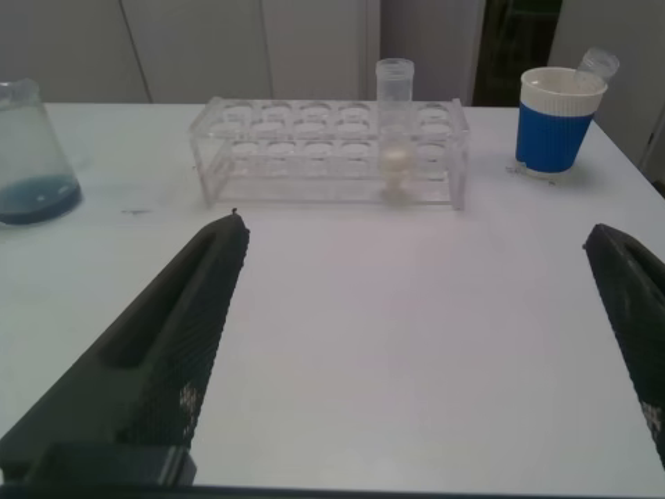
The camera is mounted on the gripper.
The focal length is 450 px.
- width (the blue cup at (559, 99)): 6.2 cm
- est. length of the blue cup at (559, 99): 10.4 cm
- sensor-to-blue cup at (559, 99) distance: 39.8 cm
